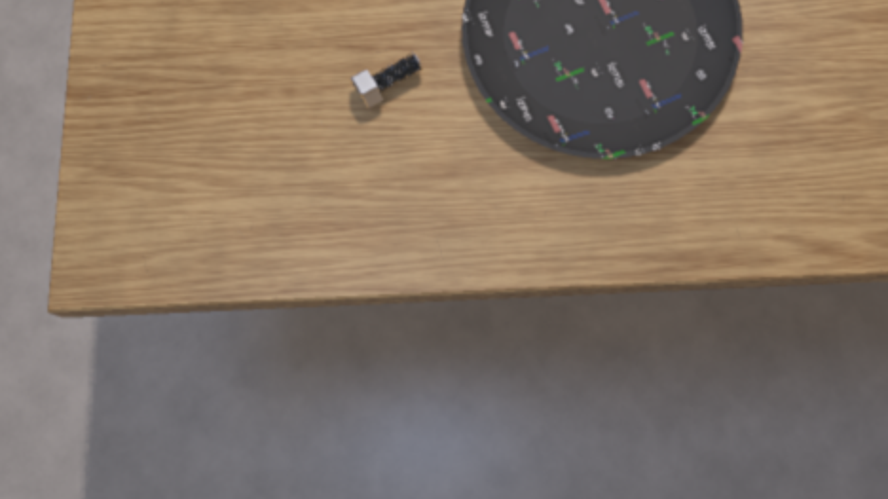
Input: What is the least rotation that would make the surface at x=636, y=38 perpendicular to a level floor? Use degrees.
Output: 90
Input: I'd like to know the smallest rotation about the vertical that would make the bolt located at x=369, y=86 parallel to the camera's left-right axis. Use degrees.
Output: 29
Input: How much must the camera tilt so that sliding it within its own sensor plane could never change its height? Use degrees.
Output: 14
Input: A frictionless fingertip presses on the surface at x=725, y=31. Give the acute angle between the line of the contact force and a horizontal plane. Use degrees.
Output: 63
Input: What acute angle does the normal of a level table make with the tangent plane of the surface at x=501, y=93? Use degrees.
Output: 65
